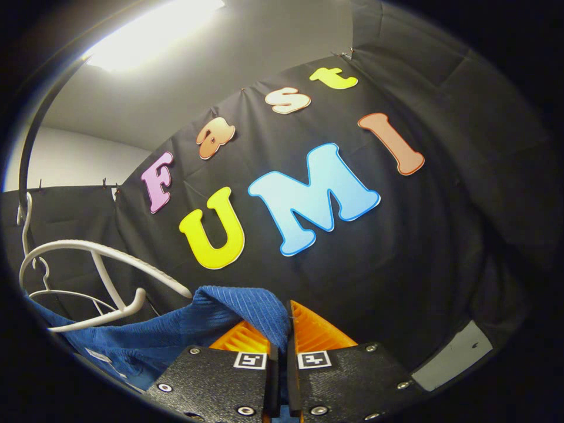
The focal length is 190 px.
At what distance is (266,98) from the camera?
779mm

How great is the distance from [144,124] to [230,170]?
6.692 feet

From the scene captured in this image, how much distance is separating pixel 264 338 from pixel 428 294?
0.58 meters

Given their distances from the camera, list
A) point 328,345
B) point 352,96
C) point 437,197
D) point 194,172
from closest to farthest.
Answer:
point 328,345 → point 437,197 → point 352,96 → point 194,172

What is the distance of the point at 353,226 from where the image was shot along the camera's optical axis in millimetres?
490

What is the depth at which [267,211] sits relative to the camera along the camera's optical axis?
0.60 meters

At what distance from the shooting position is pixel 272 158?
2.144ft

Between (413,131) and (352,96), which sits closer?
(413,131)

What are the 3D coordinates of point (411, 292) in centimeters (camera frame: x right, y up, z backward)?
(37.6, -26.4, -39.9)

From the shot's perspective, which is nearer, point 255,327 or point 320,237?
point 255,327

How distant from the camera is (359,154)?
54.7 centimetres

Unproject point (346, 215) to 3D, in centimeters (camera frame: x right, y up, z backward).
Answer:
(18.2, -1.3, -50.4)

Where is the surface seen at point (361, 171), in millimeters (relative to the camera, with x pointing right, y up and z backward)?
(242, 141, -530)

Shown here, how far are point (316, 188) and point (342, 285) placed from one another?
327mm

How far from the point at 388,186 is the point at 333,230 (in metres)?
0.22

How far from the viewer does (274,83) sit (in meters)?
0.80

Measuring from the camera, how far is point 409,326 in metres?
0.37

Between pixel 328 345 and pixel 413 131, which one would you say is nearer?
pixel 328 345

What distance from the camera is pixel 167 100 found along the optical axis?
4.841 ft

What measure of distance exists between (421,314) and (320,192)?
1.843 feet

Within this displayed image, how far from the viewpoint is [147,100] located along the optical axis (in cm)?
129.5

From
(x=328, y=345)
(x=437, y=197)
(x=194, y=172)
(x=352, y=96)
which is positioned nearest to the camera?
(x=328, y=345)

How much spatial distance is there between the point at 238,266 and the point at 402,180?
23.95 inches
